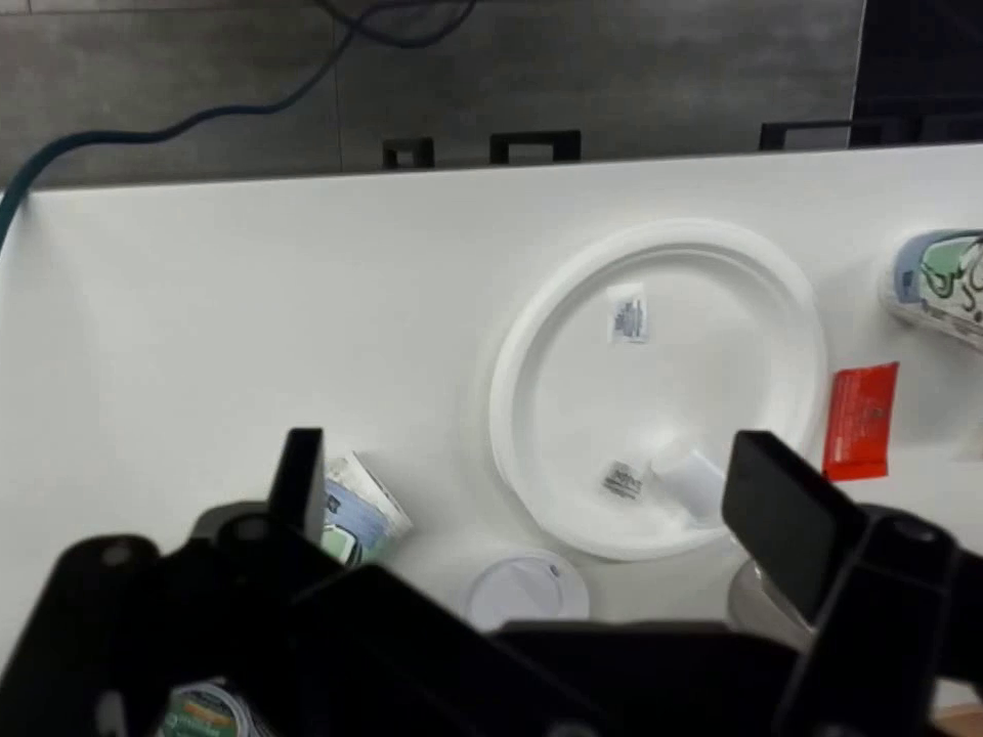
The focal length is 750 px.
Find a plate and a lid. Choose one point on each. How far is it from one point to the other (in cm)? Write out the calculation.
Plate: at (695, 358), depth ≈ 48.7 cm
Lid: at (526, 593), depth ≈ 51.1 cm
Gap across the image ≈ 19.1 cm
Depth gap = 51.1 - 48.7 = 2.4 cm
Total distance = √(gap across the image² + depth gap²) = √(19.1² + 2.4²) = 19.3 cm
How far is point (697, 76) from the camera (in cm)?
127.3
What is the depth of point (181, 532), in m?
0.48
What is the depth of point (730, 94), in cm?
128.8
